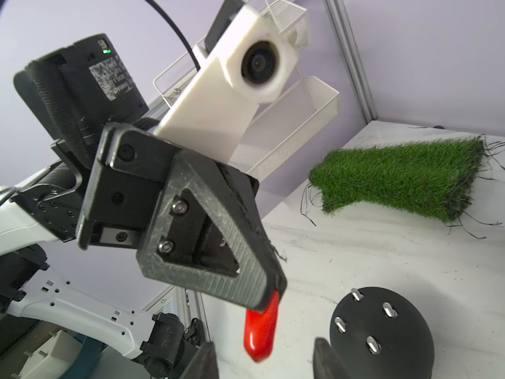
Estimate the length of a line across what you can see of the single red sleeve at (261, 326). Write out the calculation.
True size: about 1.2 cm
Opposite edges: (245, 324), (275, 328)
Size in the image = sqrt((275 - 245)^2 + (328 - 324)^2) = 30 px
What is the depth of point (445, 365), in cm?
30.9
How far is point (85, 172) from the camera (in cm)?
19.5
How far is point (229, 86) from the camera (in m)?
0.135
